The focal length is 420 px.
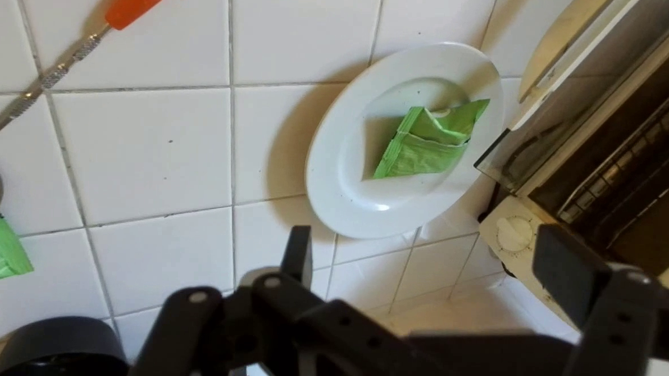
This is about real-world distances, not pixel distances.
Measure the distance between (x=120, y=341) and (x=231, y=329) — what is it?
1.237 ft

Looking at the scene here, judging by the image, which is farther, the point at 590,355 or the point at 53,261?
the point at 53,261

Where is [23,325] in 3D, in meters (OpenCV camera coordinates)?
(-0.265, 0.118, 0.364)

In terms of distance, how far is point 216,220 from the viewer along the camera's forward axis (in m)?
0.374

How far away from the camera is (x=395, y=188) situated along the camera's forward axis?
42.3 centimetres

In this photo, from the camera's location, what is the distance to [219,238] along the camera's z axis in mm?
388

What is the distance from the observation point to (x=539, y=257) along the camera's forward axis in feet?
0.505

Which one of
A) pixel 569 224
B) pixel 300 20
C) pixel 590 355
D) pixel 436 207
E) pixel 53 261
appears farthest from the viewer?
pixel 569 224

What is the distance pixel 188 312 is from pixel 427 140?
0.295 meters

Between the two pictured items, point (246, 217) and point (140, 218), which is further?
point (246, 217)

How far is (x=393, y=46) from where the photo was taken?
0.337 meters

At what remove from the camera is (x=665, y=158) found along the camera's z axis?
536mm

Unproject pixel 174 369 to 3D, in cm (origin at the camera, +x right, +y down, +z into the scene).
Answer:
(-3.2, 3.7, 8.5)

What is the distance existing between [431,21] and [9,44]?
28.4 centimetres

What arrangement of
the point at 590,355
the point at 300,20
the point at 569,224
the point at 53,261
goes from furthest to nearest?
the point at 569,224 → the point at 53,261 → the point at 300,20 → the point at 590,355

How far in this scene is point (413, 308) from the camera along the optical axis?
24.44 inches

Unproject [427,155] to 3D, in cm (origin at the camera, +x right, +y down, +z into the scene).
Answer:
(8.5, -3.0, 37.9)

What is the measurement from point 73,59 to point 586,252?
28.5 cm

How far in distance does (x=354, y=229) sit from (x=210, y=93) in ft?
0.641

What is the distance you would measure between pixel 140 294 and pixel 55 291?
0.216 feet

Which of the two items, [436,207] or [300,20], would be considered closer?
[300,20]

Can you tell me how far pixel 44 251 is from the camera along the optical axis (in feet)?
1.079

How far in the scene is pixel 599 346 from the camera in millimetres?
81
